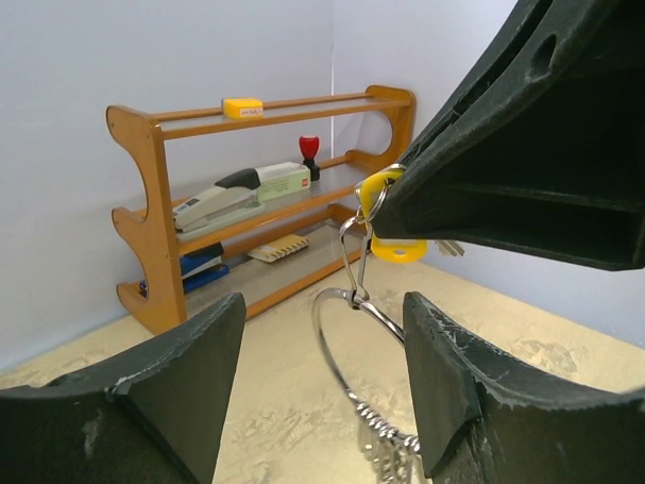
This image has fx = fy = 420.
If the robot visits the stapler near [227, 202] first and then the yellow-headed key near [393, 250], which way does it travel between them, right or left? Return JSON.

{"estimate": "right"}

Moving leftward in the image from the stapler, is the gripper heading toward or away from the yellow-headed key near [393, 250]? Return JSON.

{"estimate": "away from"}

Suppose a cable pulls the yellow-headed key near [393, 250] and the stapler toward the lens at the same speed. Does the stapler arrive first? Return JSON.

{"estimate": "no"}

